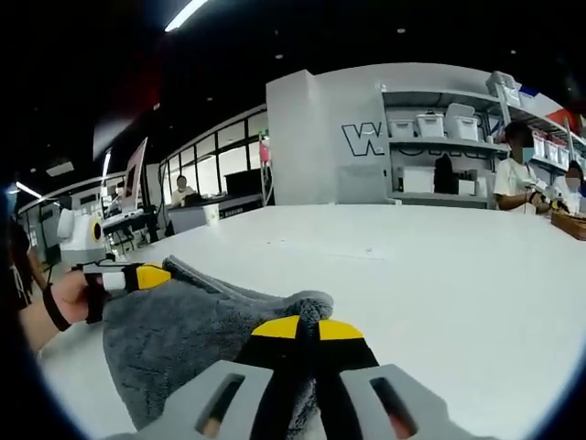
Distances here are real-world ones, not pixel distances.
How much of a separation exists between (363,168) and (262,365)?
6.294 feet

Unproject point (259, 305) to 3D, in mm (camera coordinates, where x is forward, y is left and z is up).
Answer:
(151, 37, -64)

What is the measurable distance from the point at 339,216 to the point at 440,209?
1.541 feet

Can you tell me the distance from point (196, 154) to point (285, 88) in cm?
332.7

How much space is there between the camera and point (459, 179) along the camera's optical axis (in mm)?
1636

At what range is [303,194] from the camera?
8.471ft

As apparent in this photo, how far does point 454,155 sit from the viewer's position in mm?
1777

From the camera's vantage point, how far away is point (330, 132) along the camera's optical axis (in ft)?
8.048

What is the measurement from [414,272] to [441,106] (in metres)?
2.592

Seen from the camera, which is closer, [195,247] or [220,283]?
[220,283]

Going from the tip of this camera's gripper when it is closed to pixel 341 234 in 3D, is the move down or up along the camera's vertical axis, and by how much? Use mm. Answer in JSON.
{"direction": "up", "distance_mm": 43}

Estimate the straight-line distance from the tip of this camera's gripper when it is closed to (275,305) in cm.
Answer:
3.9

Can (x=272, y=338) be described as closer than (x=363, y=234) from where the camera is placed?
Yes

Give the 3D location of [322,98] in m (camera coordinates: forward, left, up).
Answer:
(2.333, -0.280, 1.894)

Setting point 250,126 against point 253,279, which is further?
point 250,126

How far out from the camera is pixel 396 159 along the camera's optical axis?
85.42 inches

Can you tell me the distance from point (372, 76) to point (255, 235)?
277.9 cm

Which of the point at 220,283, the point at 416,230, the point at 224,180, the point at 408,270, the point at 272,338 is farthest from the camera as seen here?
the point at 224,180

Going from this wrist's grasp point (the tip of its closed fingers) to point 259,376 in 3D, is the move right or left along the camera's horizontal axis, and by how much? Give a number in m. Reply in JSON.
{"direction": "left", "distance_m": 0.027}

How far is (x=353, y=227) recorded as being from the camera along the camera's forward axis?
0.529 m

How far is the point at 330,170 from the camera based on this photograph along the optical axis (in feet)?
8.299

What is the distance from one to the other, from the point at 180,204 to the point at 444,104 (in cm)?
391.2

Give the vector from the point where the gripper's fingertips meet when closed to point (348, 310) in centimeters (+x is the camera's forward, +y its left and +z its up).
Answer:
(7.4, -4.0, -3.6)

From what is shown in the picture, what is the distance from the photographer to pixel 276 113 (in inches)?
95.41

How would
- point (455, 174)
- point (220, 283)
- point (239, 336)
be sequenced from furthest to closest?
point (455, 174) > point (220, 283) > point (239, 336)

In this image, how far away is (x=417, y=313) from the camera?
0.171 m

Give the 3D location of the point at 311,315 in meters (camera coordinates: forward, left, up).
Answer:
(0.113, -0.005, -0.054)
